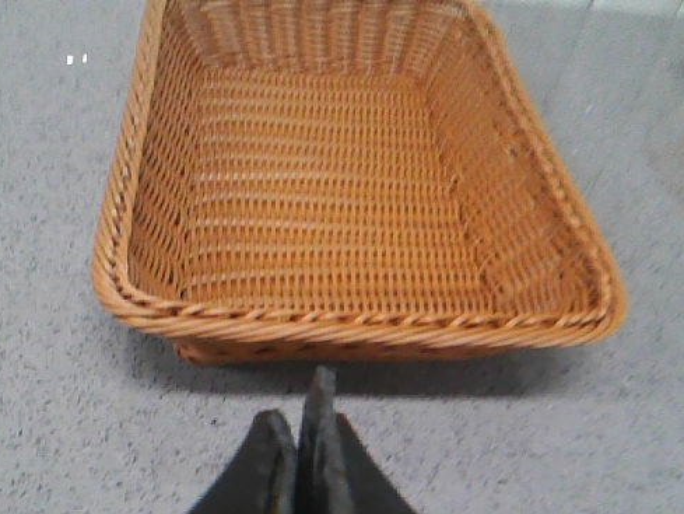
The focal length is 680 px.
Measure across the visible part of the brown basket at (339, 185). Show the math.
Physical size ≈ 23.8 cm
Edges: (109, 181), (570, 181)
Size in pixels = 570 − 109 = 461 px
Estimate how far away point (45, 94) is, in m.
0.492
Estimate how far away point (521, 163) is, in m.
0.394
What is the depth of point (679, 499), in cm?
32.1
